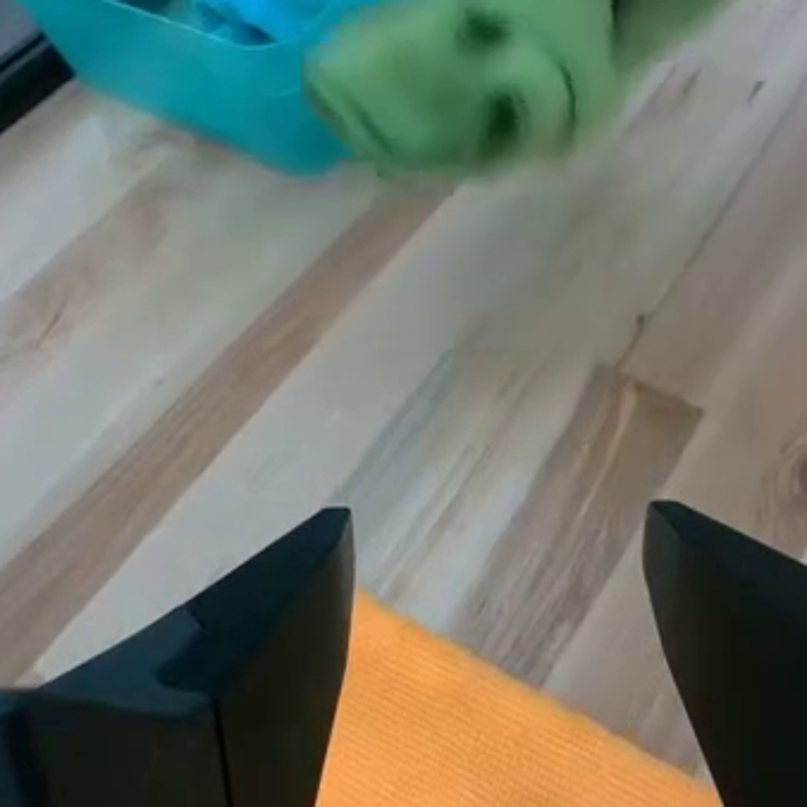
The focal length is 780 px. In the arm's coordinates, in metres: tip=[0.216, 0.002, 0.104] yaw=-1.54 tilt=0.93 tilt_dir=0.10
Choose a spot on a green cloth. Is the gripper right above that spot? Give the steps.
Green cloth: at (476, 75)
Where the gripper would land: (502, 704)
Offset right in the picture ≈ 0.002 m
Offset up in the picture ≈ 0.132 m
Picture right, in the arm's axes = (cos(yaw), sin(yaw)) = (cos(-1.54), sin(-1.54)) = (0.031, -1.000)
Picture up, in the arm's axes = (-sin(yaw), cos(yaw)) = (1.000, 0.031)
Move = offset right · picture right + offset up · picture up = 0.002 · (0.031, -1.000) + 0.132 · (1.000, 0.031) = (0.132, 0.002) m
Goal = tip + move = (0.216, 0.002) + (0.132, 0.002) = (0.348, 0.004) m
Distance to move = √(0.132² + 0.002²) = 0.132 m
Lined up (within 0.02 m)? 0.132 ≥ 0.02, so no
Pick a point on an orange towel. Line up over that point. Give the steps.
Orange towel: at (459, 753)
Where the gripper would land: (502, 704)
Offset right in the picture ≈ -0.011 m
Offset up in the picture ≈ -0.011 m
Picture right, in the arm's axes = (cos(yaw), sin(yaw)) = (cos(-1.54), sin(-1.54)) = (0.031, -1.000)
Picture up, in the arm's axes = (-sin(yaw), cos(yaw)) = (1.000, 0.031)
Move = offset right · picture right + offset up · picture up = -0.011 · (0.031, -1.000) + (-0.011) · (1.000, 0.031) = (-0.011, 0.011) m
Goal = tip + move = (0.216, 0.002) + (-0.011, 0.011) = (0.205, 0.013) m
Distance to move = √((-0.011)² + 0.011²) = 0.016 m
Already lined up (within 0.02 m)? 0.016 < 0.02, so yes
